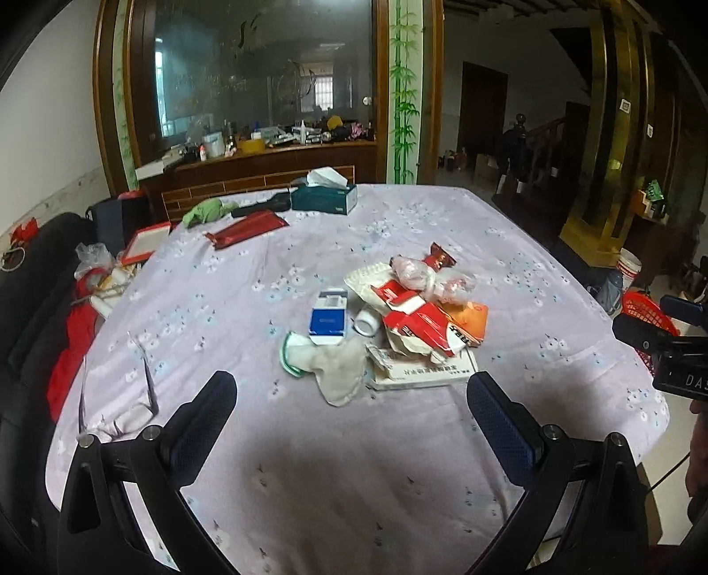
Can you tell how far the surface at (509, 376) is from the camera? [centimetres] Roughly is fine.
27 centimetres

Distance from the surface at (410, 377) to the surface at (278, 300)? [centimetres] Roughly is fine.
22 centimetres

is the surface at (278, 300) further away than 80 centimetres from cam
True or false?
false

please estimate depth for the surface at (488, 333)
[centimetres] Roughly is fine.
32 centimetres

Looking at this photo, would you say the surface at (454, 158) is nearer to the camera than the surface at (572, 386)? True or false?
false

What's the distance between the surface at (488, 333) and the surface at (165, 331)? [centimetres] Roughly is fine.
45 centimetres

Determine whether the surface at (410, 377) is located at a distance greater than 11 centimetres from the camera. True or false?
true

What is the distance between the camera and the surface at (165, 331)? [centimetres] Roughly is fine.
33 centimetres

